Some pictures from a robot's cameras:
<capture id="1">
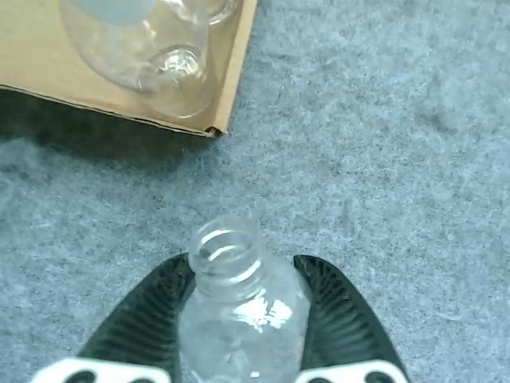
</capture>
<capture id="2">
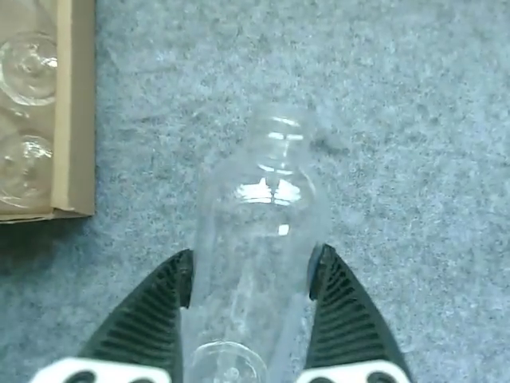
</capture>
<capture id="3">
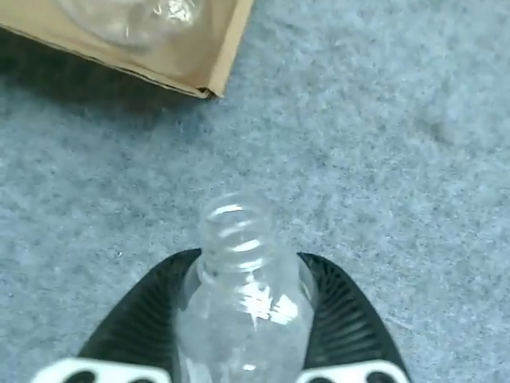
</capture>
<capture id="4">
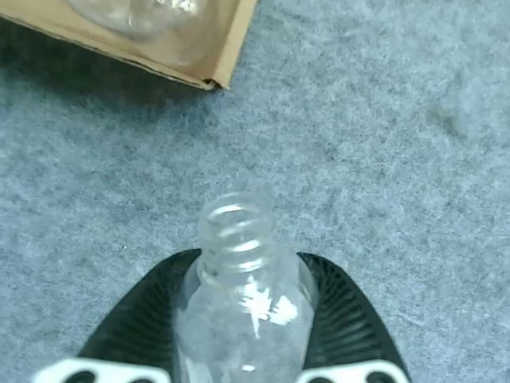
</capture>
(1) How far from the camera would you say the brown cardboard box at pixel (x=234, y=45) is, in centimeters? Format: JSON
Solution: {"value_cm": 12.8}
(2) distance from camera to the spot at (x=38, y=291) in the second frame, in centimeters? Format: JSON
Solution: {"value_cm": 16.6}
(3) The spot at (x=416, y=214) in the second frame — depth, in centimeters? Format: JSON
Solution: {"value_cm": 19.7}
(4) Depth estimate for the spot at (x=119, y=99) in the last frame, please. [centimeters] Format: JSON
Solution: {"value_cm": 16.6}
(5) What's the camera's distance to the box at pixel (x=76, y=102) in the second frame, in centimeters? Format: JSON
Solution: {"value_cm": 14.4}
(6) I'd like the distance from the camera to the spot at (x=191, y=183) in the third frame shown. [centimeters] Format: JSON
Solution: {"value_cm": 18.2}
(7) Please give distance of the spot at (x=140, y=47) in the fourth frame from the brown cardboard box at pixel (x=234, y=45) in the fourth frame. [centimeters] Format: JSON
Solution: {"value_cm": 5.6}
